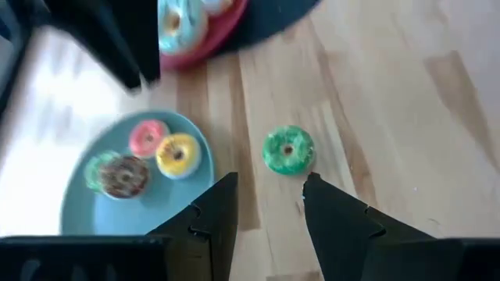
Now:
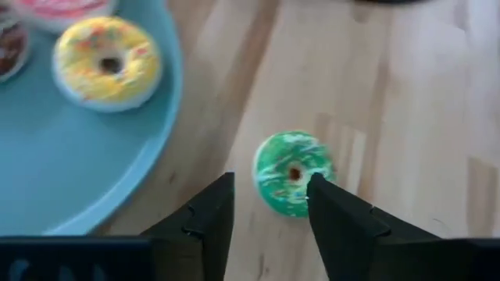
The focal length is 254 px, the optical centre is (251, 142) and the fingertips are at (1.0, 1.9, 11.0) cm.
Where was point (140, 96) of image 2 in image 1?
[195, 161]
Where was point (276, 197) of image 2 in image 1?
[278, 167]
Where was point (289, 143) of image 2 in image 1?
[272, 136]
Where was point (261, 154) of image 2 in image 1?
[262, 150]
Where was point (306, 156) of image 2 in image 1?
[286, 138]
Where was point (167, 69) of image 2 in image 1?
[201, 142]
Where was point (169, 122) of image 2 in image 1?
[211, 167]
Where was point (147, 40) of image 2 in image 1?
[186, 136]
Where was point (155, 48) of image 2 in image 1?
[191, 137]
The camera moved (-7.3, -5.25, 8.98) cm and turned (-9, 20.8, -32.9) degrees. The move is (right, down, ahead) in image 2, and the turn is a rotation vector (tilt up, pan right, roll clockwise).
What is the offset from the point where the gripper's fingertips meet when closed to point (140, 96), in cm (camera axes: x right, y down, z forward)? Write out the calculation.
Same point in image 1: (195, 161)
Lens distortion: small
Corrected for the turn = (195, 161) rotated by (9, -20.8, 32.9) degrees = (99, 54)
Disparity in y = 54 - 96 = -42 px
Pixels from centre = 54 - 142 = -88 px
Depth = (focal length * move down - pixels from centre * move ahead) / disparity = (254 * (-5.25) - (-88) * 8.98) / (-42) = (-1333.5 - (-790.24)) / (-42) = -543.26 / (-42) = 12.9 cm
Right of the camera = (x - centre x) * depth / focal length = (140 - 251) * 12.9 / 254 = -5.6 cm
Down from the camera = (y - centre y) * depth / focal length = (96 - 142) * 12.9 / 254 = -2.3 cm
From the fingertips = (right, down, depth) - fingertips = (-5.6, -2.3, 12.9) - (1.0, 1.9, 11.0) = (-6.6, -4.2, 1.9) cm
Between the fingers? no
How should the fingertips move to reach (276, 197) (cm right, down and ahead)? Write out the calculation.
Same point in image 1: (278, 167)
Lens distortion: small
Corrected for the turn = (278, 167) rotated by (9, -20.8, 32.9) degrees = (182, 113)
Disparity in x = 182 - 276 = -94 px
Pixels from centre = 182 - 251 = -69 px
Depth = (focal length * move right - pixels from centre * move ahead) / disparity = (254 * (-7.3) - (-69) * 8.98) / (-94) = (-1854.2 - (-619.62)) / (-94) = -1234.58 / (-94) = 13.1 cm
Right of the camera = (x - centre x) * depth / focal length = (276 - 251) * 13.1 / 254 = 1.3 cm
Down from the camera = (y - centre y) * depth / focal length = (197 - 142) * 13.1 / 254 = 2.8 cm
From the fingertips = (right, down, depth) - fingertips = (1.3, 2.8, 13.1) - (1.0, 1.9, 11.0) = (0.3, 0.9, 2.1) cm
Between the fingers? no
